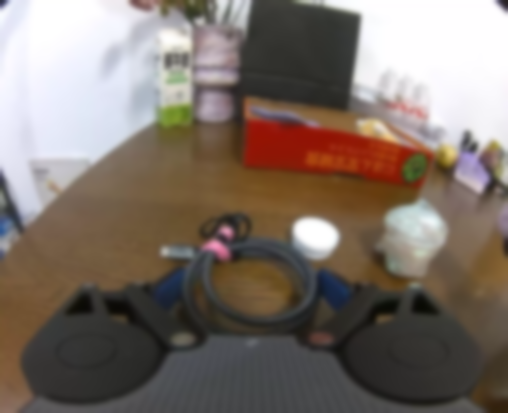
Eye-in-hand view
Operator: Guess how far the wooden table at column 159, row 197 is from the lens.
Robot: 25.8 cm
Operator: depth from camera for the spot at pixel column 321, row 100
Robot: 49.6 cm
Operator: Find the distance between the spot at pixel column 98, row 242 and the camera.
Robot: 18.7 cm
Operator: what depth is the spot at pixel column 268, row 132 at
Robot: 30.2 cm
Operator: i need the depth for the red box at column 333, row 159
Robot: 32.7 cm
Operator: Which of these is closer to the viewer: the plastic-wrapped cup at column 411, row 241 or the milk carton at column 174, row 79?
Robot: The plastic-wrapped cup
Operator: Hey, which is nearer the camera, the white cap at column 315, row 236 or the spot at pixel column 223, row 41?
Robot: The white cap at column 315, row 236
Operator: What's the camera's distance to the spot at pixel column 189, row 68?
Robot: 44.6 cm
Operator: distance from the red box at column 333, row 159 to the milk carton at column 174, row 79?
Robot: 37.8 cm
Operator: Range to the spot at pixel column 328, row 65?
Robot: 44.9 cm
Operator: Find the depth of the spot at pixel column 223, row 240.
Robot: 18.0 cm
